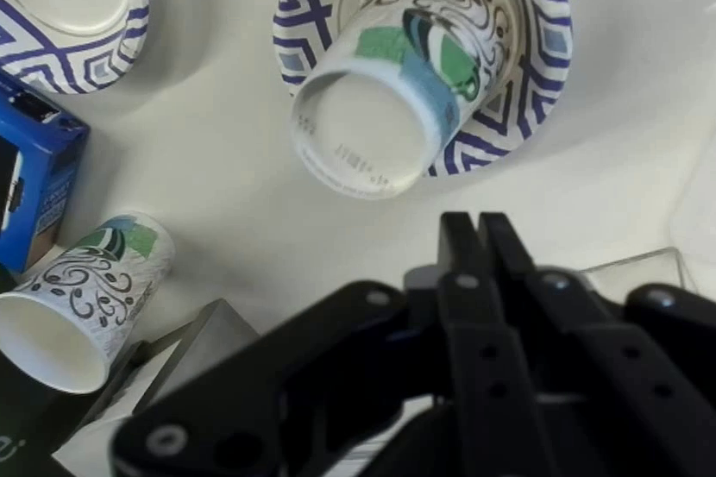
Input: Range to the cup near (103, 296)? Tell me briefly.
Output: The cup near (103, 296) appears at a camera distance of 16.4 in.
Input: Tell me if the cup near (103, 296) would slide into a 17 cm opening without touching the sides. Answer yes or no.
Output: yes
